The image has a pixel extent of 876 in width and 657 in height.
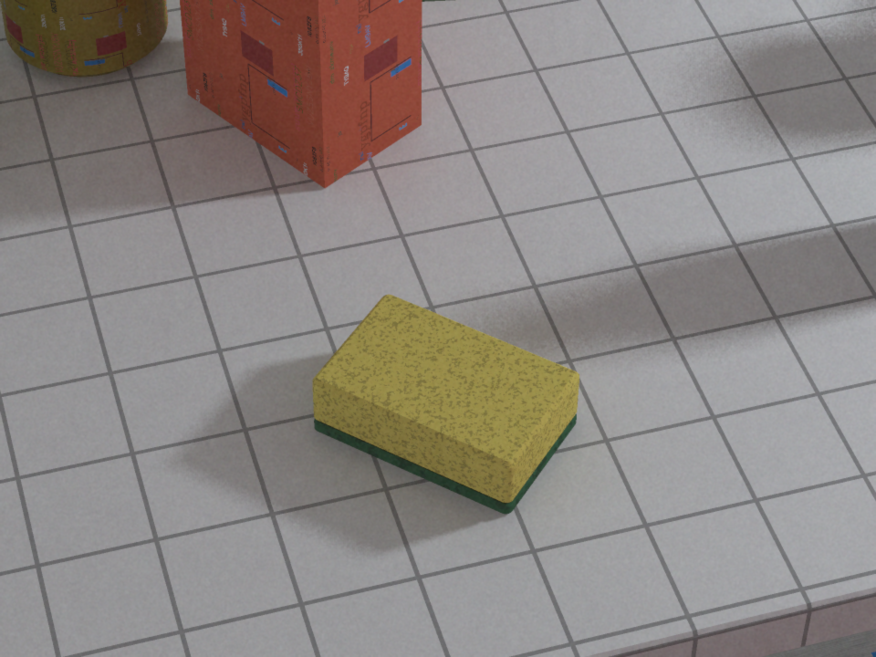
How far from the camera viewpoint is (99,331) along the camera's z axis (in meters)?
1.018

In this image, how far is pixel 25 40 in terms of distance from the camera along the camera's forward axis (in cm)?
112.6

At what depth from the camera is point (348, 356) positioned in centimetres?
96.6

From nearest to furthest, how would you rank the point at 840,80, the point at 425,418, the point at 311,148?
the point at 425,418, the point at 311,148, the point at 840,80

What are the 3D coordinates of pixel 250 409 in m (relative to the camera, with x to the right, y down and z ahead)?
(-0.079, 0.034, 0.987)

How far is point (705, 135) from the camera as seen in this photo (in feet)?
3.648

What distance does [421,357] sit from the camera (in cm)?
96.6

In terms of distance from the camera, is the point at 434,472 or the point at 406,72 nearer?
the point at 434,472

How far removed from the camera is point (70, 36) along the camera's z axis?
1.113 meters

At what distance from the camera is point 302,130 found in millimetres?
1070

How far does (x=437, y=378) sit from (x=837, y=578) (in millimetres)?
178

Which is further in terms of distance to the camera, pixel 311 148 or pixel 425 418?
pixel 311 148

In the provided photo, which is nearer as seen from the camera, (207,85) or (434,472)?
(434,472)

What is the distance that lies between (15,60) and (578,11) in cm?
27.9

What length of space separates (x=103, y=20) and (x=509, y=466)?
1.077 ft

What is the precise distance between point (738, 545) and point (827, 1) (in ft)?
1.183

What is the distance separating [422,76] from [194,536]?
0.302 meters

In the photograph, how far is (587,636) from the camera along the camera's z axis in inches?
35.64

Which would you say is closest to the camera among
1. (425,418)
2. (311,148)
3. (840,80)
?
(425,418)

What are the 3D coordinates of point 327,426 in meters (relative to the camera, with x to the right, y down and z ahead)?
(-0.046, 0.041, 0.972)

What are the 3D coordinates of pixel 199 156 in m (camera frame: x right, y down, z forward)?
(-0.111, -0.080, 1.098)

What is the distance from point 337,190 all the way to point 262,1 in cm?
9.7

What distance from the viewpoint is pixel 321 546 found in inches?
36.82
